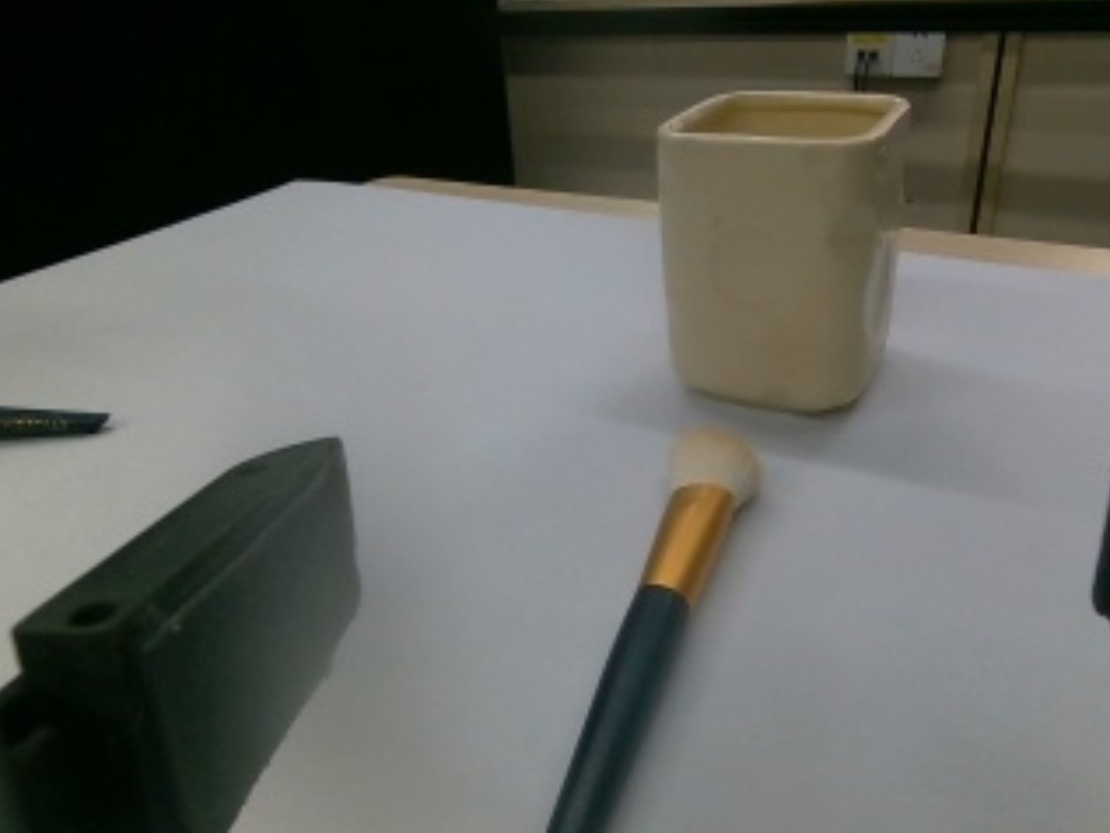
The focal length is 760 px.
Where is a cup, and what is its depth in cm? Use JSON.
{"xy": [782, 159], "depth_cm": 25.0}
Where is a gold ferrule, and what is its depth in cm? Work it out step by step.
Position in the image: (702, 505)
Opposite edges: (658, 527), (721, 551)
Size in pixels = sqrt((721 - 658)^2 + (551 - 527)^2) = 67 px
Real size ≈ 2.1 cm
Depth = focal length * real size / size in pixels = 760 * 2.1 / 67 = 23.8 cm
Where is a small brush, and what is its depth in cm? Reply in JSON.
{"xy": [712, 460], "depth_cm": 25.4}
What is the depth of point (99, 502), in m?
0.290
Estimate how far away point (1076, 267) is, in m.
0.460
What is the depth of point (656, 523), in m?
0.259
